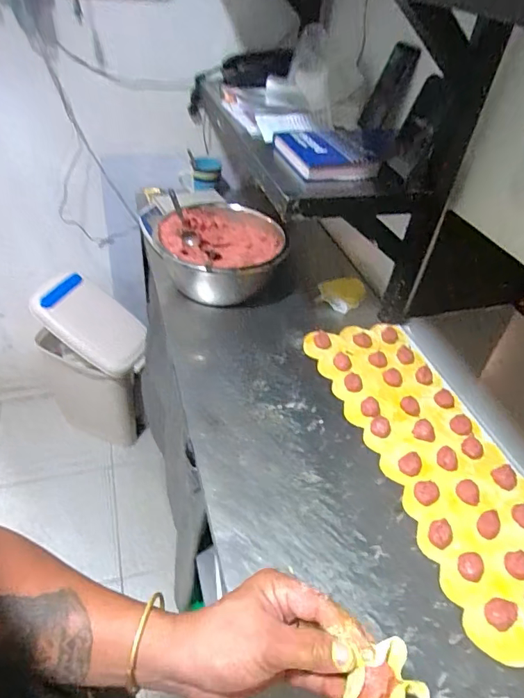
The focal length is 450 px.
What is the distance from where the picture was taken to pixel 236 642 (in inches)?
12.45

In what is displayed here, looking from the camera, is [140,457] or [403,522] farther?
[140,457]

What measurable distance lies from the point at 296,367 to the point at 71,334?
0.773m

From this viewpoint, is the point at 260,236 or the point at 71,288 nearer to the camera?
the point at 260,236

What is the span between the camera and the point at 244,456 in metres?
0.706

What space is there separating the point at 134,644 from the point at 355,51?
1058mm

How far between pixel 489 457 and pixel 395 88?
2.391 ft

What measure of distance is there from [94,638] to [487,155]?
870 millimetres

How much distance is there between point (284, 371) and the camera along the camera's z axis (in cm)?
86.1

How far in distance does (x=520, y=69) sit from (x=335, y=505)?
0.668 m

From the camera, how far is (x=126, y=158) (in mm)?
1350

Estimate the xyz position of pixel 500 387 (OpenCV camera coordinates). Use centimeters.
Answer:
(55.2, 9.3, 108.1)

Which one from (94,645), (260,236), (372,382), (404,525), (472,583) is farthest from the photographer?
(260,236)

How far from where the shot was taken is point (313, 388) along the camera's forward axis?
83.5cm

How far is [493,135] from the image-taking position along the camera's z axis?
0.753 metres

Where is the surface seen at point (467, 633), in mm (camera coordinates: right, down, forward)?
(249, 346, 555)

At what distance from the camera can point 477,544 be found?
0.648 m

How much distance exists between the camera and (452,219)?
0.907m

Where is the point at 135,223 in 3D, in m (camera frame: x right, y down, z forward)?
(-0.335, -0.329, 1.197)

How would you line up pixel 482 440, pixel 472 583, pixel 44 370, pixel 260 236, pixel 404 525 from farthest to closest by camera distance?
pixel 44 370 → pixel 260 236 → pixel 482 440 → pixel 404 525 → pixel 472 583

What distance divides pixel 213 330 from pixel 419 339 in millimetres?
469

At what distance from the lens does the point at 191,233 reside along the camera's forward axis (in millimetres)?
977

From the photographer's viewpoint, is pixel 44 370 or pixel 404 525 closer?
pixel 404 525
